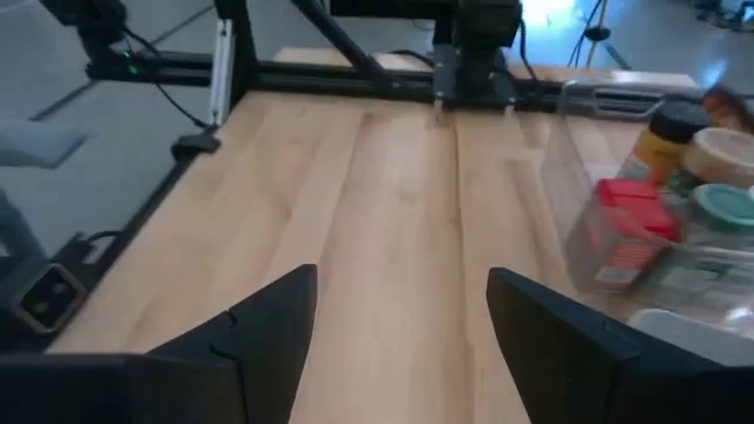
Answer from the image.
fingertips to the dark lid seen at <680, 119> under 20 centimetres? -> No
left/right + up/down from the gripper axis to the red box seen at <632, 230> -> 18.7 centimetres to the right, 5.7 centimetres down
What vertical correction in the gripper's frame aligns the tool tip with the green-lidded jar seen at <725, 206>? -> 3.4 centimetres down
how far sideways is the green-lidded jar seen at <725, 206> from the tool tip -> 23.9 centimetres to the right
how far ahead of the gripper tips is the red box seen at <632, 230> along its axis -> 17.2 centimetres
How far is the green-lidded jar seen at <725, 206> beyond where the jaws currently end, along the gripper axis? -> 15.9 centimetres
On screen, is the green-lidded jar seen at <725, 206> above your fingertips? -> Yes
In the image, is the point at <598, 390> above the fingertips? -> No
